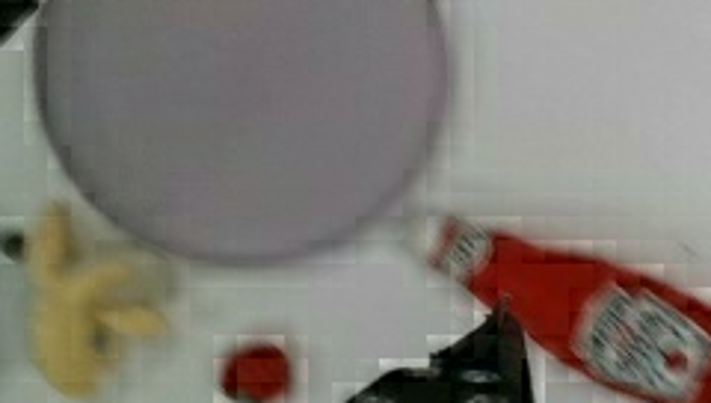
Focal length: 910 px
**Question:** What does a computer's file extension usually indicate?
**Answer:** The type of file

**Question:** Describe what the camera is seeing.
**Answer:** A pale surface is seen from above, with a big grey-purple disc at the top and a yellow object with long protruding parts at the lower left. A small round item sits near the bottom, and a bottle with a pale label lies on the right. Black gripper parts reach in from the bottom edge, and the picture is rather blurry.

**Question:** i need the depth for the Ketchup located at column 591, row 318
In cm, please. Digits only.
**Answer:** 53.3

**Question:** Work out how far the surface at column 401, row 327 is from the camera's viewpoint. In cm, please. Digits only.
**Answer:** 56.6

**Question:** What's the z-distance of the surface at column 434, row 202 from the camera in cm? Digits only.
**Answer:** 56.6

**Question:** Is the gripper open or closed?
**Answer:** I can't tell for sure from this view.

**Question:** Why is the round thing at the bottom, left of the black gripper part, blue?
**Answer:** It isn't blue; it's dark red.

